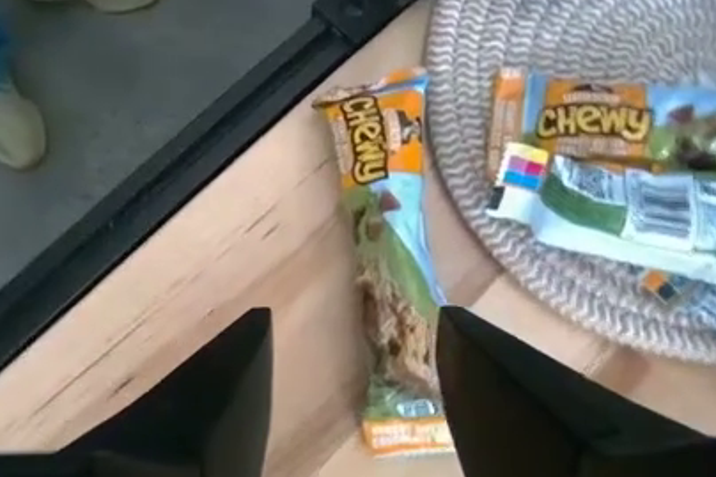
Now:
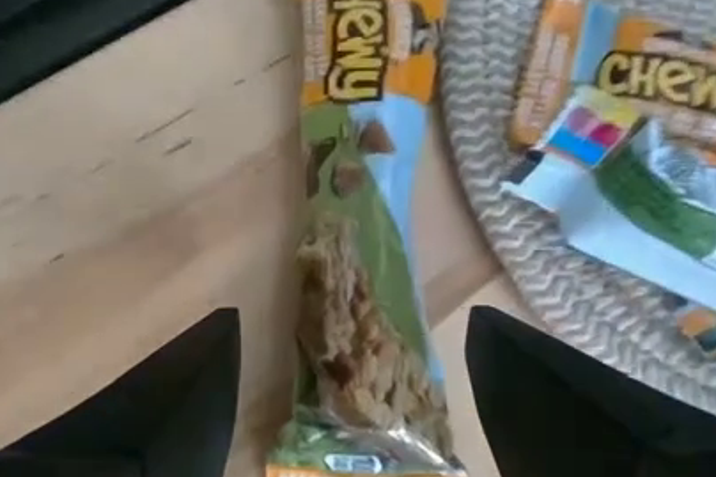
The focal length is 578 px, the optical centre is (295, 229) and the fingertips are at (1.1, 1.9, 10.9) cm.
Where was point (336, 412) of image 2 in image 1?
[395, 375]
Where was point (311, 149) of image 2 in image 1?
[353, 215]
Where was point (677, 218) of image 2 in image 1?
[593, 214]
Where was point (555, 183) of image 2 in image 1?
[520, 204]
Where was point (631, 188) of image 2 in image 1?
[560, 200]
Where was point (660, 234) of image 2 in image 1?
[588, 226]
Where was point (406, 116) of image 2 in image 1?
[406, 184]
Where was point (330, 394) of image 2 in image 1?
[389, 363]
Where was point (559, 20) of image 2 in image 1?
[507, 92]
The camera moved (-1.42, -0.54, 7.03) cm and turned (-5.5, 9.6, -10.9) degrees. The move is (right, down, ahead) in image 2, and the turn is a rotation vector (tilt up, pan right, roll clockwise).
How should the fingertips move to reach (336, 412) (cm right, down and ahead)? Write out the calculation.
Same point in image 1: (395, 375)
Lens distortion: small
Without the rotation = (395, 375) rotated by (5.5, -9.6, 10.9) degrees = (273, 323)
Shift in y = 323 − 412 = -89 px
Pixels from centre = 323 − 229 = 94 px
Depth = (focal length × move down − pixels from centre × move ahead) ÷ shift = (578 × (-0.54) − 94 × 7.03) ÷ (-89) = (-312.12 − 660.82) ÷ (-89) = -972.94 ÷ (-89) = 10.9 cm
Right of the camera = (x − centre x) × depth ÷ focal length = (336 − 295) × 10.9 ÷ 578 = 0.8 cm
Down from the camera = (y − centre y) × depth ÷ focal length = (412 − 229) × 10.9 ÷ 578 = 3.5 cm
From the fingertips = (right, down, depth) − fingertips = (0.8, 3.5, 10.9) − (1.1, 1.9, 10.9) = (-0.3, 1.6, 0.0) cm
Between the fingers? maybe
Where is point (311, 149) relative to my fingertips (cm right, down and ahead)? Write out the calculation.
Same point in image 1: (353, 215)
Lens distortion: small
Without the rotation = (353, 215) rotated by (5.5, -9.6, 10.9) degrees = (263, 162)
Shift in x = 263 − 311 = -48 px
Pixels from centre = 263 − 295 = -32 px
Depth = (focal length × move right − pixels from centre × move ahead) ÷ shift = (578 × (-1.42) − (-32) × 7.03) ÷ (-48) = (-820.76 − (-224.96)) ÷ (-48) = -595.8 ÷ (-48) = 12.4 cm
Right of the camera = (x − centre x) × depth ÷ focal length = (311 − 295) × 12.4 ÷ 578 = 0.3 cm
Down from the camera = (y − centre y) × depth ÷ focal length = (149 − 229) × 12.4 ÷ 578 = -1.7 cm
From the fingertips = (right, down, depth) − fingertips = (0.3, -1.7, 12.4) − (1.1, 1.9, 10.9) = (-0.8, -3.6, 1.5) cm
Between the fingers? no
